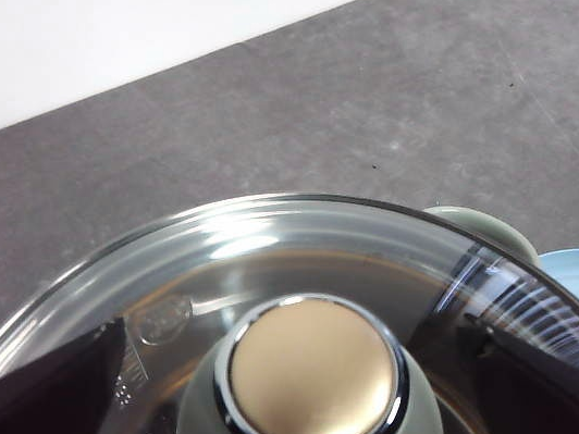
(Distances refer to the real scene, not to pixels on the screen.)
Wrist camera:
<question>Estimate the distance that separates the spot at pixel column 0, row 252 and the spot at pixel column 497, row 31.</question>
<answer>Best guess: 63.9 cm.</answer>
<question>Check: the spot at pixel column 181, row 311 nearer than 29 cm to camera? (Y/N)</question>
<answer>Y</answer>
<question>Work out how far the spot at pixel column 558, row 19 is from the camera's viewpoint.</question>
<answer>I'd say 68.8 cm.</answer>
